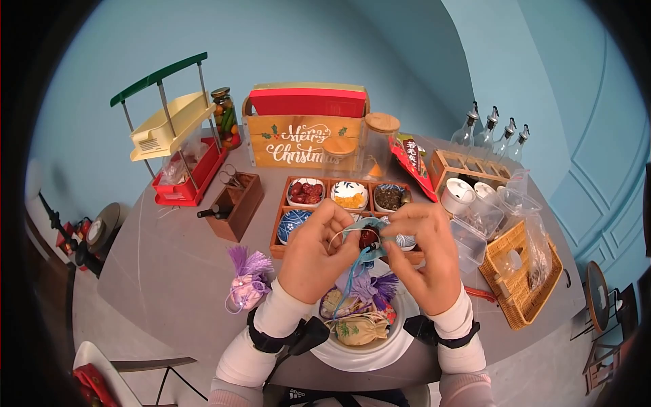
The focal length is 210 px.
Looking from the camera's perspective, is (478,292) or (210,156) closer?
(478,292)

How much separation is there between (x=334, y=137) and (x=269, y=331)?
1.547 feet

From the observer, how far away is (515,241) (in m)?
0.470

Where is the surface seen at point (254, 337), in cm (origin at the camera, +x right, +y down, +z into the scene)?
(-10.0, 14.7, 19.0)

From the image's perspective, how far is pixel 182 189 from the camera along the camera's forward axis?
0.467 metres

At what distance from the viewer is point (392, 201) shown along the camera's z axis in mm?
506

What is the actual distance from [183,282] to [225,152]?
18.96 inches

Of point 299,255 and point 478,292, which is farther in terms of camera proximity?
point 478,292

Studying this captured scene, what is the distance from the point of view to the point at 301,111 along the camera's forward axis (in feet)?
1.614

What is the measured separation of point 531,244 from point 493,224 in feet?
0.462

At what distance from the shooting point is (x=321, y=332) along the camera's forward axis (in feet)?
0.741

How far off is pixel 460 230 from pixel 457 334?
344 millimetres

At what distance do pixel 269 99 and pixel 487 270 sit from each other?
2.211ft

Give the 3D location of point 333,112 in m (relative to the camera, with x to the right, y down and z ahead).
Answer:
(-0.021, -0.247, 0.490)

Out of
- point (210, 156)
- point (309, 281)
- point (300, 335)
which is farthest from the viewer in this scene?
point (210, 156)

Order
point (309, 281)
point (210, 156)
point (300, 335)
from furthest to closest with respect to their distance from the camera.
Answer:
1. point (210, 156)
2. point (300, 335)
3. point (309, 281)

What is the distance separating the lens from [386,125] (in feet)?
1.427

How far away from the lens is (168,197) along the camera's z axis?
1.639 feet

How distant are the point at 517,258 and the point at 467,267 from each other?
0.455 feet

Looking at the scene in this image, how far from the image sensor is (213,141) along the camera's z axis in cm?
58.6

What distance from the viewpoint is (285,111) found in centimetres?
49.1

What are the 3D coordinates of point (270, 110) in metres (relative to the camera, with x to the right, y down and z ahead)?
(-0.187, -0.261, 0.482)
